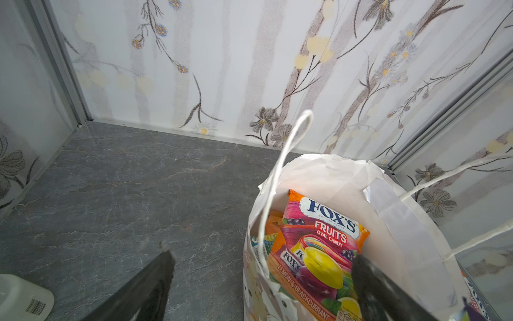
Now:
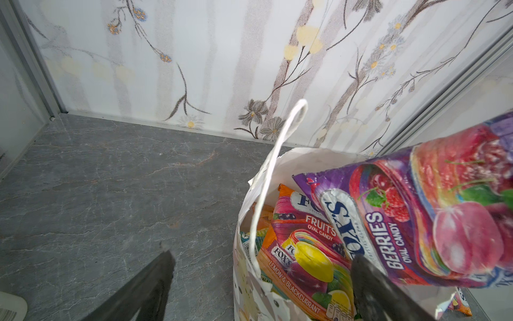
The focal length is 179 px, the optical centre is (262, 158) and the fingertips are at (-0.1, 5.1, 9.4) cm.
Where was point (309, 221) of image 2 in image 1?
[318, 227]
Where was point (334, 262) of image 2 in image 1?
[343, 269]
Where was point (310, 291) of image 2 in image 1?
[319, 297]
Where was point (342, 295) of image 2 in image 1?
[353, 303]
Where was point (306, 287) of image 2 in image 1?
[315, 292]
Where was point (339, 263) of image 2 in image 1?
[349, 269]
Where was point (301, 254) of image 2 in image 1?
[310, 259]
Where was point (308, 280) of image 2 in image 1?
[317, 285]
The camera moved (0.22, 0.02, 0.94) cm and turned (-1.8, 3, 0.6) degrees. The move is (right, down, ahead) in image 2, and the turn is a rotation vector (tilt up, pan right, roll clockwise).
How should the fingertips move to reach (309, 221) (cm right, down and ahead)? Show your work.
Match in image 1: (318, 227)
Lens distortion: small
Without the rotation = (318, 227) rotated by (1.8, -3, -0.6) degrees = (308, 219)
Shift in y = 219 − 221 = -2 px, too small to triangulate
Depth ≈ 24.2 cm
Right of the camera ≈ 6.3 cm
Down from the camera ≈ 7.9 cm
From the fingertips = (right, down, depth) − fingertips = (6.3, 7.9, 24.2) − (-0.1, 5.1, 9.4) = (6.4, 2.8, 14.8) cm
Would the fingertips close on that exact spot? no
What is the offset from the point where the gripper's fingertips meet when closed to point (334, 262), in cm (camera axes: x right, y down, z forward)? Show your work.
Match in image 1: (343, 269)
Lens distortion: small
Without the rotation = (343, 269) rotated by (1.8, -3, -0.6) degrees = (332, 258)
Shift in y = 258 − 262 = -4 px, too small to triangulate
Depth ≈ 21.5 cm
Right of the camera ≈ 8.6 cm
Down from the camera ≈ 11.6 cm
From the fingertips = (right, down, depth) − fingertips = (8.6, 11.6, 21.5) − (-0.1, 5.1, 9.4) = (8.7, 6.5, 12.1) cm
Would the fingertips close on that exact spot? no
